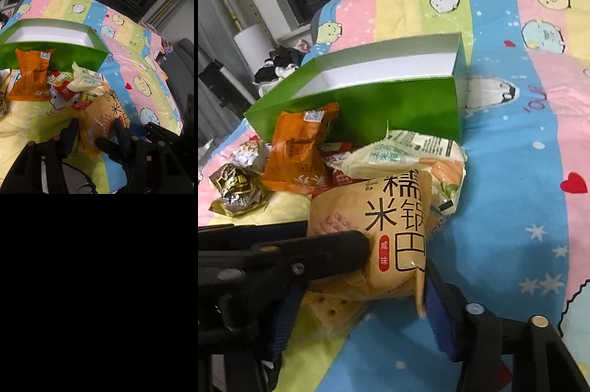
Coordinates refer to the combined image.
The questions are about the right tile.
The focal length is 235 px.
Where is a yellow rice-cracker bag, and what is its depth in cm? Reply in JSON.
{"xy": [387, 231], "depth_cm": 10.8}
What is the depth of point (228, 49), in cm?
106.8
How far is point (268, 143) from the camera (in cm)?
30.9
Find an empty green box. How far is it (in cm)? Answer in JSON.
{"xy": [375, 110], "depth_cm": 20.5}
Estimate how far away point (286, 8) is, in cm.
95.5
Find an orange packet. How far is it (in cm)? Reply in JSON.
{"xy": [299, 147], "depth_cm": 20.2}
